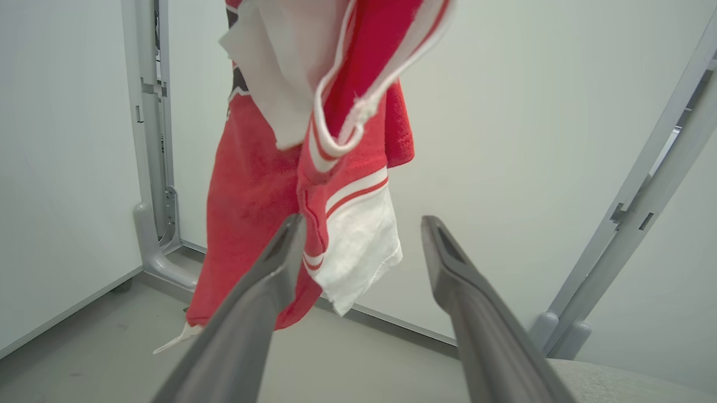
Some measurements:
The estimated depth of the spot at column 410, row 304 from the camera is 69.9 centimeters.
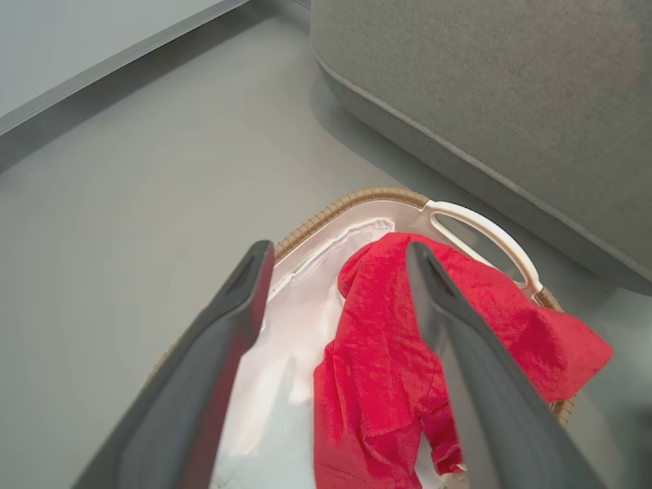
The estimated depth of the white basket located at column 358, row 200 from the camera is 28.6 centimeters.
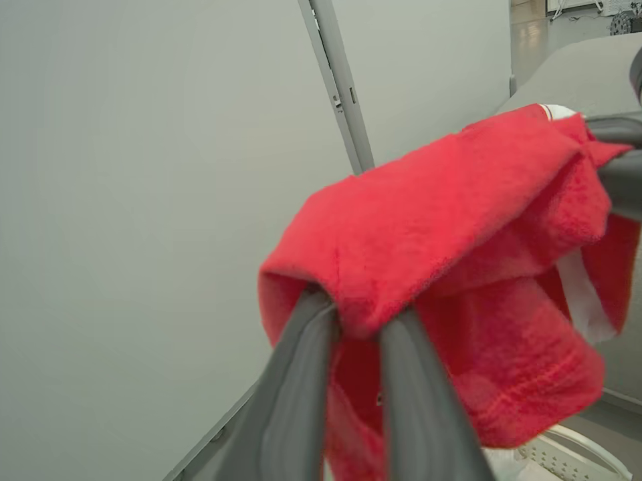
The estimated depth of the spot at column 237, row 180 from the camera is 56.4 centimeters.
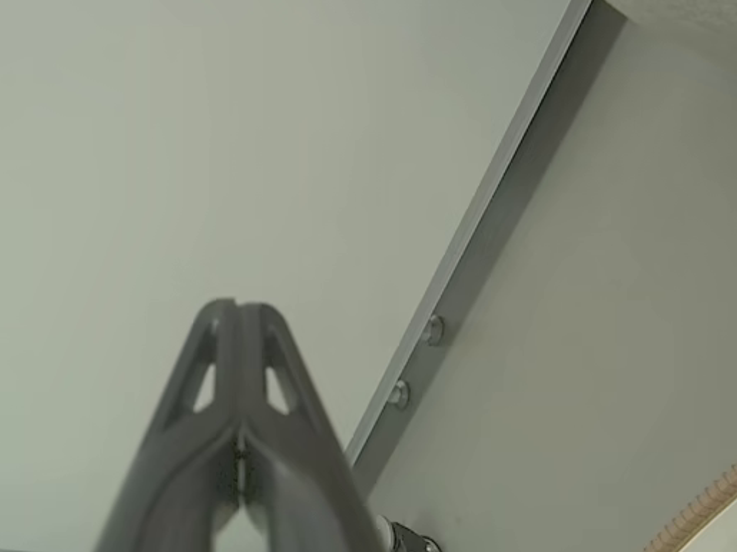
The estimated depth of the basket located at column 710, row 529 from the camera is 40.9 centimeters.
